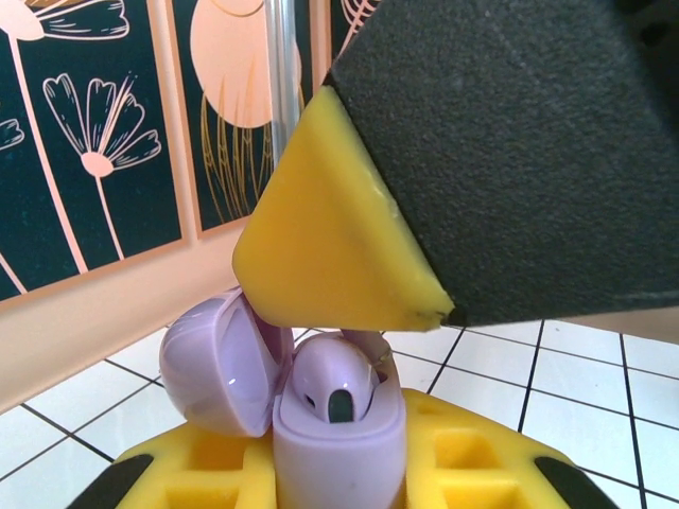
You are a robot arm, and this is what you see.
Relative to the camera, the point at (290, 58) sits at a depth of 79.3 centimeters.
The photo places the point at (88, 475) at a depth of 38.0 centimeters.
From the viewpoint of this photo, the lilac charging case at pixel (340, 452) is 5.6 centimeters away.
The distance of the point at (192, 462) from the lilac charging case at pixel (340, 452) is about 2.6 centimeters.
The camera is separated from the point at (92, 62) by 51.9 centimeters.
